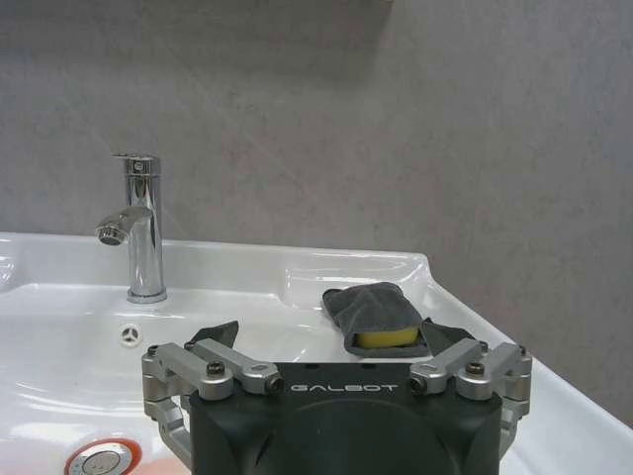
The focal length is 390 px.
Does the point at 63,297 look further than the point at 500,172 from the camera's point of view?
No

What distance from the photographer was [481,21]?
1.839ft

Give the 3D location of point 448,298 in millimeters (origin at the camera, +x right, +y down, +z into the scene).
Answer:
(178, 76, 493)

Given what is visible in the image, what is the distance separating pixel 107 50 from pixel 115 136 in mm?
114

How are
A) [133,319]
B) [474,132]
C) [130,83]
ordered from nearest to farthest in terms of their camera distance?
[133,319], [130,83], [474,132]

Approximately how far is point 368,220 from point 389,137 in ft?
0.425

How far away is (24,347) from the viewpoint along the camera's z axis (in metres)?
0.460

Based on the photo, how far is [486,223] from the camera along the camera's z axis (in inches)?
24.46

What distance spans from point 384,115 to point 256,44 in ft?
0.687

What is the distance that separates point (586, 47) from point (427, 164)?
29.8cm

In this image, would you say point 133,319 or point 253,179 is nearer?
point 133,319

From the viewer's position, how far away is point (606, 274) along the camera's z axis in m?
0.654

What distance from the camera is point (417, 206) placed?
1.990ft

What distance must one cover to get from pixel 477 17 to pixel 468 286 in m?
0.413

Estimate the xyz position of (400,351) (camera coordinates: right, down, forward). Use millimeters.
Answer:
(96, 120, 409)

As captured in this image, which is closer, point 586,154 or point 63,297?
point 63,297

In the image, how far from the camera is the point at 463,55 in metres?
0.568

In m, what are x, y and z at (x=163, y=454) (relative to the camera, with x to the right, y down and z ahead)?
(-0.159, 0.235, 0.416)

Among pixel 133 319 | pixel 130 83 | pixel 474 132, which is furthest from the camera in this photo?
pixel 474 132

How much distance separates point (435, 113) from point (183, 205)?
0.404 meters

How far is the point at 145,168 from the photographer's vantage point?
0.471 metres

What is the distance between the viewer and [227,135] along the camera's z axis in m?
0.561

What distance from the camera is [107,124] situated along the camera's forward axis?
544mm
